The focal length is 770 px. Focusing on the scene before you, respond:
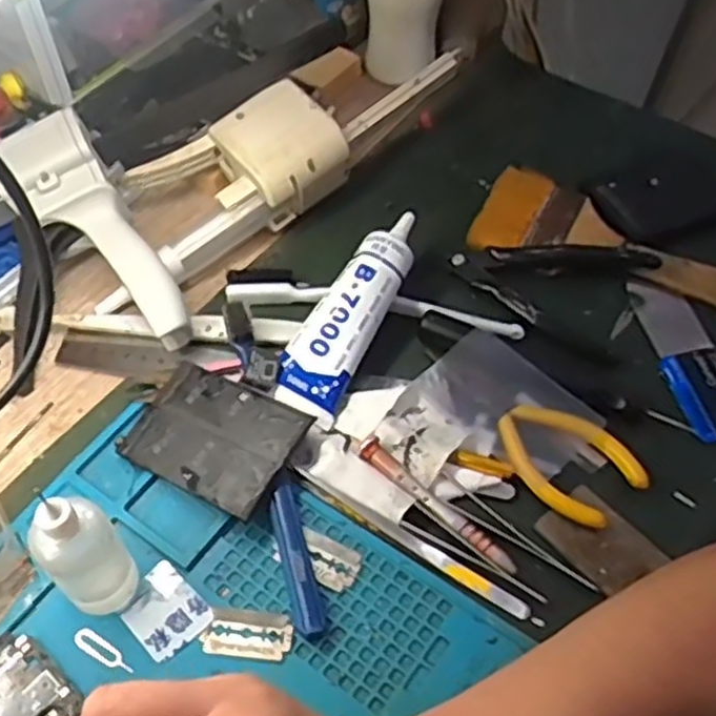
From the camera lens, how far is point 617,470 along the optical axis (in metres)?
0.397

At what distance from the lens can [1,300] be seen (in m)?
0.448

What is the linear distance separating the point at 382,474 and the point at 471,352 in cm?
9.0

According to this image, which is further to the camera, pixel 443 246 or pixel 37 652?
pixel 443 246

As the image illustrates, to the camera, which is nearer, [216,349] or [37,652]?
[37,652]

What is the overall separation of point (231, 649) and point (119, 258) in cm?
22.2

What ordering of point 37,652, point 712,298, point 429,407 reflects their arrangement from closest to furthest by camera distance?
point 37,652
point 429,407
point 712,298

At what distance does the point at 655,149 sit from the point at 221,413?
1.115ft

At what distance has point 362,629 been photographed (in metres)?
0.348

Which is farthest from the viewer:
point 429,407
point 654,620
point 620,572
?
point 429,407

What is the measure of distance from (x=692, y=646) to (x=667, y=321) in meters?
0.225

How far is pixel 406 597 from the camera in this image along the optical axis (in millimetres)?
357

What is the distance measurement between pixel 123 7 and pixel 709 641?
1.853 feet

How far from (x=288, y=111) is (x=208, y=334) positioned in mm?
143

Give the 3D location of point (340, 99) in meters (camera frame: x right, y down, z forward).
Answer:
(-0.014, -0.179, 0.568)

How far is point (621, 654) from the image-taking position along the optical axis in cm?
27.9

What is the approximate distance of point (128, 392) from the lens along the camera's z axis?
421mm

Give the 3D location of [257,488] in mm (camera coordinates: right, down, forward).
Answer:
(-49, 63, 367)

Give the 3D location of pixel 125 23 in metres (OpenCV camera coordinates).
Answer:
(-0.174, -0.246, 0.593)

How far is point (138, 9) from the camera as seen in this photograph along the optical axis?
1.955 ft

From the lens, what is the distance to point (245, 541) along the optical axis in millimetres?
372

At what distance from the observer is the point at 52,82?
531 millimetres

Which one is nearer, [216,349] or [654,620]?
[654,620]
